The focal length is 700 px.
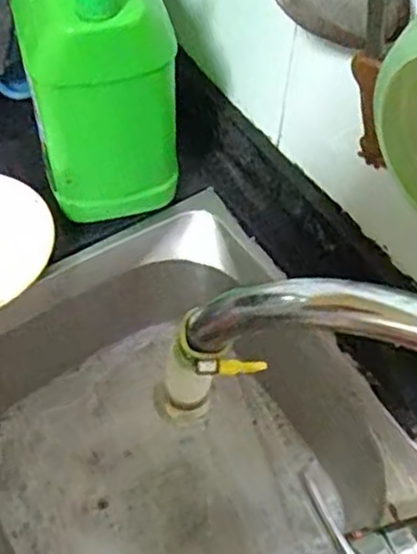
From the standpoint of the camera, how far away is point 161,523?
29.49 inches

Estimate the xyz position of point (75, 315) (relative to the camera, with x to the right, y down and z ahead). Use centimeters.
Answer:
(-14.9, 4.3, 77.7)

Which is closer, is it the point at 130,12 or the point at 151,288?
the point at 130,12

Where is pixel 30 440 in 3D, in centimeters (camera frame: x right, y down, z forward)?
(-20.4, 18.7, 79.6)

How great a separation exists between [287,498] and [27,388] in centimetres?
32.5

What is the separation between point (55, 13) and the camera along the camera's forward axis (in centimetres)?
55.4

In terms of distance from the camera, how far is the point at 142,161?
2.277ft

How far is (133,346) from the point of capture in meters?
0.85

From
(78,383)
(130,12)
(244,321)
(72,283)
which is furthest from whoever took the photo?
(78,383)

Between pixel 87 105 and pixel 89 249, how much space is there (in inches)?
7.03

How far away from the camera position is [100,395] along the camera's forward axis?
811 mm

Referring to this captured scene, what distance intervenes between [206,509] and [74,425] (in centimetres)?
17.6

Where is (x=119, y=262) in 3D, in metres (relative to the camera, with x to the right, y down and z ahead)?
(-0.096, -0.015, 0.754)

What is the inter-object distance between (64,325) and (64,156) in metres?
0.20

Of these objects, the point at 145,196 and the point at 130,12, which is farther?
the point at 145,196

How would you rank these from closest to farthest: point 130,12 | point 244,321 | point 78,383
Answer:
point 244,321 < point 130,12 < point 78,383

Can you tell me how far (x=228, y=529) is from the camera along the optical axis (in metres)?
0.74

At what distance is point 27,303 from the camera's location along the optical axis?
715 millimetres

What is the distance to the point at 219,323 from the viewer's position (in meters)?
0.35

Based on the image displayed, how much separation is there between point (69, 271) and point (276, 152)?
25.2 cm

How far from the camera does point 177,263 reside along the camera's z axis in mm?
781

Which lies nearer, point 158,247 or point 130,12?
point 130,12
